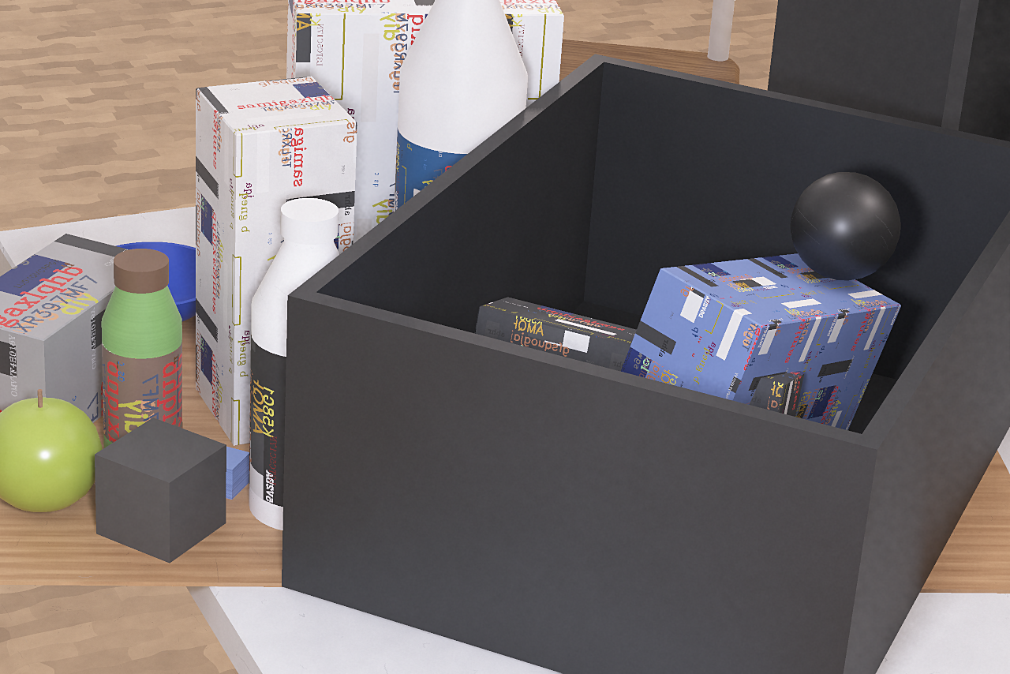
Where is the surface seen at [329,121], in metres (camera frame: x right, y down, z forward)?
(-0.096, -0.118, 1.294)

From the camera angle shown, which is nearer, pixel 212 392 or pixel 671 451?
pixel 671 451

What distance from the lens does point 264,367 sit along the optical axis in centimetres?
124.3

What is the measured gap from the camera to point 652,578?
3.717 feet

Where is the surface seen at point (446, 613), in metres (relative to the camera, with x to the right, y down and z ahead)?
(-0.030, 0.140, 1.194)

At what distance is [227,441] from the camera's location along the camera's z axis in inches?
53.69

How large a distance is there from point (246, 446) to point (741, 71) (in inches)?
124.40

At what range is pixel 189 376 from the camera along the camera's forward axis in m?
1.431

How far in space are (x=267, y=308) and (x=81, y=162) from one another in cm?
269.4

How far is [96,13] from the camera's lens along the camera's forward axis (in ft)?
14.708

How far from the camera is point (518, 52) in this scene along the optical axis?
1.390m

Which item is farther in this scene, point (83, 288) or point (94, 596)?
point (94, 596)

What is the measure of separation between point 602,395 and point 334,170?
27.4cm

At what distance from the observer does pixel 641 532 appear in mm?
1125

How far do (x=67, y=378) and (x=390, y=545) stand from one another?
0.818 ft

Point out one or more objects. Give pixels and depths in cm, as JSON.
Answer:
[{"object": "ball", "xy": [845, 226], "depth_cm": 130.6}]

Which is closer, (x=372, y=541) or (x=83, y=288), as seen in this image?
(x=372, y=541)

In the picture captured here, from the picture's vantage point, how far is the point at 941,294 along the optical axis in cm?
144.1
